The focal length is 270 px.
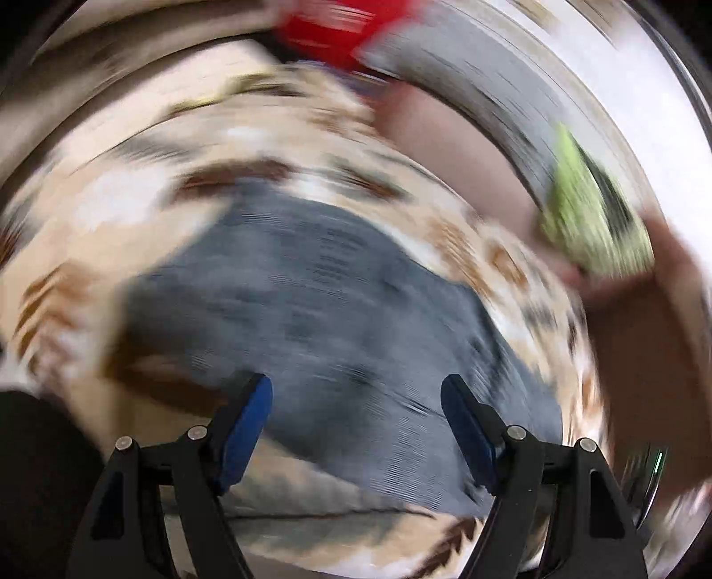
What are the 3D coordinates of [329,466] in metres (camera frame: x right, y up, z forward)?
(-0.014, -0.091, 0.136)

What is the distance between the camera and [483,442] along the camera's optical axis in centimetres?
6.7

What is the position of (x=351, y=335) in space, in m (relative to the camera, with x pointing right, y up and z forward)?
(-0.002, -0.019, 0.177)

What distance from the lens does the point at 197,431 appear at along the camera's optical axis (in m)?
0.068

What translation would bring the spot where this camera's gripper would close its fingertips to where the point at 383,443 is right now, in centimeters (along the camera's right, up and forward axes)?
(1.8, -4.8, 1.9)

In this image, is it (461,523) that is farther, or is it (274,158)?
(274,158)

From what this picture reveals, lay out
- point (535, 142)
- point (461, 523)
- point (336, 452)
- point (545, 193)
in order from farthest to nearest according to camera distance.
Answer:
point (545, 193) > point (535, 142) > point (461, 523) > point (336, 452)

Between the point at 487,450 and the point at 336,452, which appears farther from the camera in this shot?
the point at 336,452

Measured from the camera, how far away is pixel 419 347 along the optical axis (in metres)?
0.208

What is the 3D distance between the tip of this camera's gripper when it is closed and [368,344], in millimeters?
50

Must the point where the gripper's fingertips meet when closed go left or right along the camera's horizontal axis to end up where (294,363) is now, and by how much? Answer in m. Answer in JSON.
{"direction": "left", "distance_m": 0.035}

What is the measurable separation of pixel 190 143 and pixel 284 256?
209 millimetres

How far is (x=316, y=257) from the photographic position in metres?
0.188

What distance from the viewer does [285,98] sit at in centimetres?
41.9

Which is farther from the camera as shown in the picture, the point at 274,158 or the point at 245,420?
the point at 274,158

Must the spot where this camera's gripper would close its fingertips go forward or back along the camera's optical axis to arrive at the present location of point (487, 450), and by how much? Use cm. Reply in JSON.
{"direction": "back", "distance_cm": 6.7}

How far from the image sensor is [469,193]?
60.4cm

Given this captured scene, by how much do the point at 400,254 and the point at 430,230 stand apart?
17.7 cm

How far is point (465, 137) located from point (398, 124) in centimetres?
16.5

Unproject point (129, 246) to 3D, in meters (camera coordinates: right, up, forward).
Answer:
(-0.162, 0.042, 0.143)

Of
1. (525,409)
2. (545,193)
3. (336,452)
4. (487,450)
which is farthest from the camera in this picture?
(545,193)

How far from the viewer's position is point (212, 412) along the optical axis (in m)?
0.135

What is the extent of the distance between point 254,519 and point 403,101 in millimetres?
762

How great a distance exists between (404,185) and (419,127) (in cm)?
26.2

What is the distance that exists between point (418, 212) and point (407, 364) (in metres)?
0.279

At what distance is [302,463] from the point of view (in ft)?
0.479

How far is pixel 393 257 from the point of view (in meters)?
0.223
